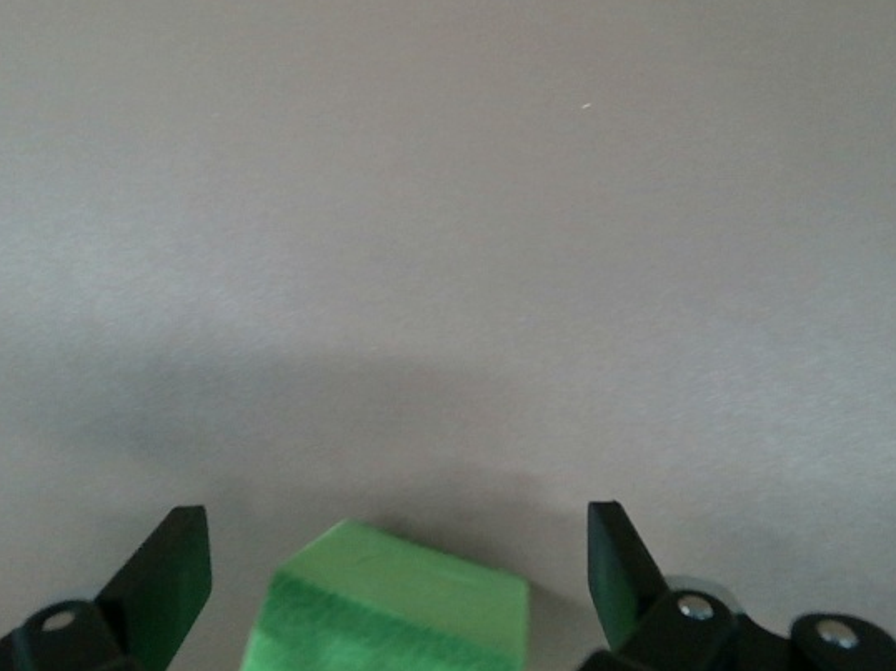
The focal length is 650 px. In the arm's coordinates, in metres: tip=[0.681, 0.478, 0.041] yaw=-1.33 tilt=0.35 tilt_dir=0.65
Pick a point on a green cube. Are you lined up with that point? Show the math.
Green cube: pixel (390, 600)
Spot straight below the gripper: (426, 491)
Gap right in the picture ≈ 0.000 m
Gap up in the picture ≈ -0.018 m
Picture right, in the arm's axes = (cos(yaw), sin(yaw)) = (cos(-1.33), sin(-1.33)) = (0.238, -0.971)
Picture up, in the arm's axes = (-sin(yaw), cos(yaw)) = (0.971, 0.238)
Move = gap right · picture right + gap up · picture up = 0.000 · (0.238, -0.971) + (-0.018) · (0.971, 0.238) = (-0.017, -0.004) m
Goal = tip + move = (0.681, 0.478) + (-0.017, -0.004) = (0.664, 0.474) m
Length of the move = √((-0.017)² + (-0.004)²) = 0.017 m
Lined up (within 0.02 m)? 0.017 < 0.02, so yes
